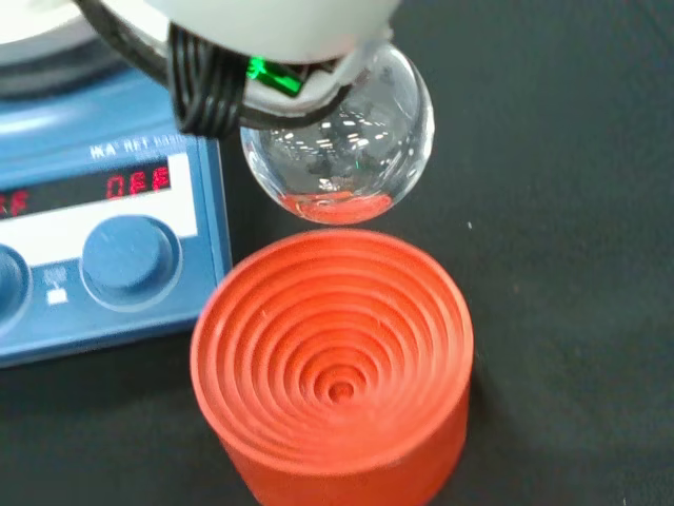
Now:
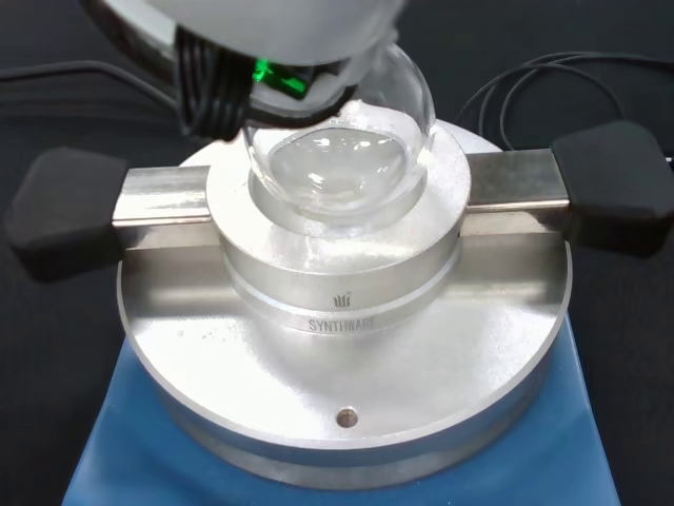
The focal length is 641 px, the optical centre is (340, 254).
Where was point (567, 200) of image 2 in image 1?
out of view
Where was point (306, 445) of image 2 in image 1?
out of view
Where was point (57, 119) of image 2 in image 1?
out of view
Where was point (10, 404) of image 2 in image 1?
out of view
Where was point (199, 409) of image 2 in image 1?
out of view
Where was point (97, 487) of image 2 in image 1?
out of view
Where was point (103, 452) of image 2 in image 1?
out of view
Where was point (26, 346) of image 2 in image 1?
out of view
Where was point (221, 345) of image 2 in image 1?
out of view
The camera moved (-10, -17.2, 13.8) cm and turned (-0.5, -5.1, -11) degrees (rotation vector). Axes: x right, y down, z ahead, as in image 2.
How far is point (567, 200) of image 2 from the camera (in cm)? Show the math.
In image 1: out of view, so can't triangulate
Estimated depth: about 18.2 cm
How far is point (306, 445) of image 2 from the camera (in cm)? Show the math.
In image 1: out of view, so can't triangulate
Estimated depth: about 16.4 cm
